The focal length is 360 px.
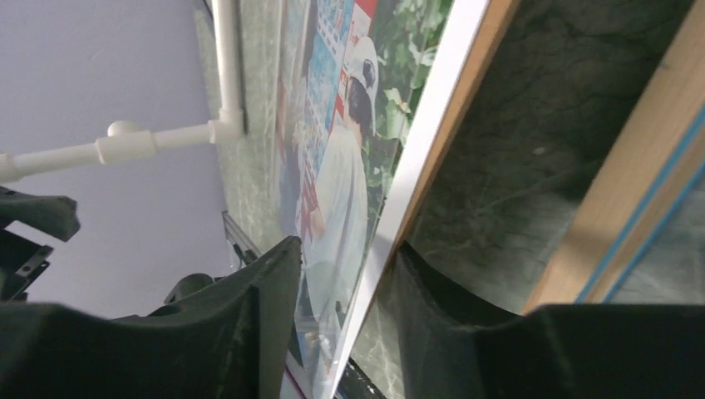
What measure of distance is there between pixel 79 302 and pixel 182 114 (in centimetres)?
43.3

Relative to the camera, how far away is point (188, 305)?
0.077 metres

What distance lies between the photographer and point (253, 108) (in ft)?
1.582

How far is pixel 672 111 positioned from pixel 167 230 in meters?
0.844

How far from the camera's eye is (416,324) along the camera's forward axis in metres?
0.070

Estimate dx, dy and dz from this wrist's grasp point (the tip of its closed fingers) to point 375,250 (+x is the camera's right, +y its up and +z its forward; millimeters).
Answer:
(12, -3, -2)

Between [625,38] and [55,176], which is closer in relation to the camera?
[625,38]

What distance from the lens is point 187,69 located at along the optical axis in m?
0.716

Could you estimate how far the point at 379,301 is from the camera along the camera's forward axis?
0.307 meters

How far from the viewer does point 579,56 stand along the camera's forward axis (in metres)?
0.134

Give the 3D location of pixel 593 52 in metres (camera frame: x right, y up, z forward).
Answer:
(0.085, 0.053, 0.130)

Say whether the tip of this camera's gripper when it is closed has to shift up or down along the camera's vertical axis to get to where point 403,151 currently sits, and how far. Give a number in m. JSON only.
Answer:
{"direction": "up", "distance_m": 0.034}

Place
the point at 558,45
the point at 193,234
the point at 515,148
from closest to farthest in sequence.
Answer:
the point at 558,45 → the point at 515,148 → the point at 193,234

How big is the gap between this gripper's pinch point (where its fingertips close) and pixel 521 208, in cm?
8.6

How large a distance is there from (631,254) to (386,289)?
19.0cm

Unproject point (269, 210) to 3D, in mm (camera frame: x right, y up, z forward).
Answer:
(-128, -18, 517)

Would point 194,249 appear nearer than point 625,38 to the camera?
No

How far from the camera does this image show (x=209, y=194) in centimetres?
79.7

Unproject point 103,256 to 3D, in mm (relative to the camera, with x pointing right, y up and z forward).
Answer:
(-515, -118, 720)

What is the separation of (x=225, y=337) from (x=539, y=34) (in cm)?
15.6

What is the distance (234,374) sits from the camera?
6.5 centimetres

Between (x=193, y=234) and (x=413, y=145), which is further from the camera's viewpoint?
(x=193, y=234)

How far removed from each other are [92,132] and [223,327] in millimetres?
772

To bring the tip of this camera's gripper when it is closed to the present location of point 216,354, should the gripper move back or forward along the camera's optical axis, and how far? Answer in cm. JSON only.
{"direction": "back", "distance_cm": 9.2}

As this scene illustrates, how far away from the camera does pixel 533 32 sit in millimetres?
147

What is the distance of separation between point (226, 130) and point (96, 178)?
35.7 centimetres

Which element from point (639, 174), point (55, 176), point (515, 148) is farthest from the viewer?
point (55, 176)
